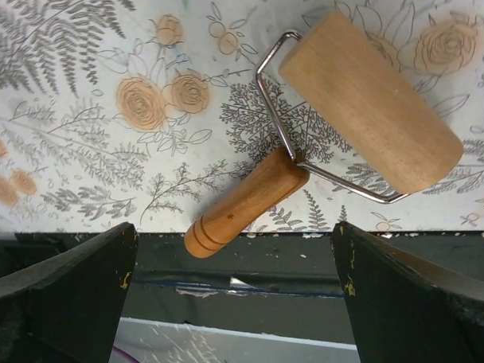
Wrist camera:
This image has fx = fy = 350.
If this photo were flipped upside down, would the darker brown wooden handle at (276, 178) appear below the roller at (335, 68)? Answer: No
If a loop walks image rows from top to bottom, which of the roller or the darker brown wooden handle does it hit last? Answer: The darker brown wooden handle
